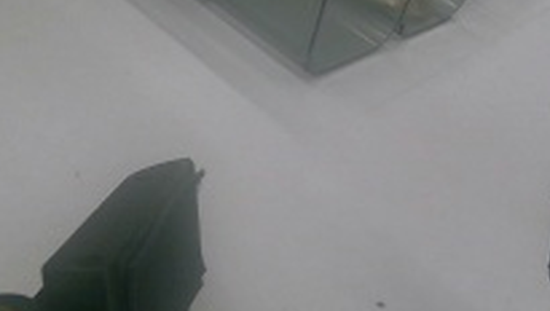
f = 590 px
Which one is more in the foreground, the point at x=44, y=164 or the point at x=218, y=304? Of the point at x=44, y=164 and the point at x=218, y=304, nearest the camera position is the point at x=218, y=304.
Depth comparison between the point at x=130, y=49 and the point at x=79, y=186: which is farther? In this photo, of the point at x=130, y=49 and the point at x=79, y=186, the more distant one is the point at x=130, y=49.
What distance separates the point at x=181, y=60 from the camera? The point at x=181, y=60 lies at roughly 21.2 cm from the camera.
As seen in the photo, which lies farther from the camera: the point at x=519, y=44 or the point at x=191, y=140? For the point at x=519, y=44 versus the point at x=191, y=140, the deeper object is the point at x=519, y=44.
